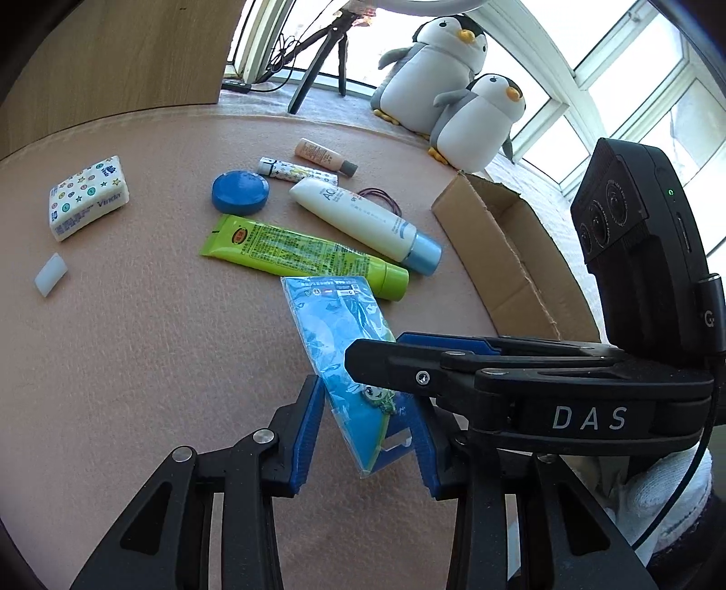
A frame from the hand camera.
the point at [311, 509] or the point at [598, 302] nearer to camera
The point at [311, 509] is in front.
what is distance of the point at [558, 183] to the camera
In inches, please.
46.7 inches.
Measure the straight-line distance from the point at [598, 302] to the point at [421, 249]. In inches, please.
Estimated: 27.6 inches.
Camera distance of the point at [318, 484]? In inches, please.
Roughly 5.4 inches from the viewpoint.
